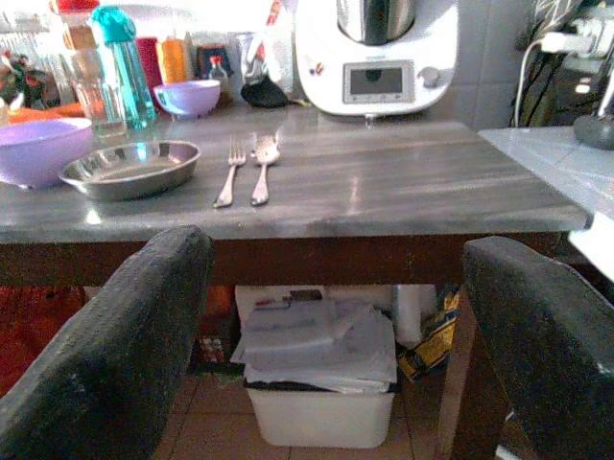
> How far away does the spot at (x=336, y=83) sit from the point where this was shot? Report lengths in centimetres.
70.8 centimetres
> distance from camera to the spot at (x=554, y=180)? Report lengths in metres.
0.426 metres
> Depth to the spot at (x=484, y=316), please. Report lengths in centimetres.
9.4 centimetres
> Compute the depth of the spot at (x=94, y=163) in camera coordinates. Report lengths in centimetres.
49.5 centimetres
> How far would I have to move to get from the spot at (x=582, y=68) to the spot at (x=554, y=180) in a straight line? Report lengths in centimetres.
39.6 centimetres
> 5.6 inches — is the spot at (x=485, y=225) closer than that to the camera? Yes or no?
No
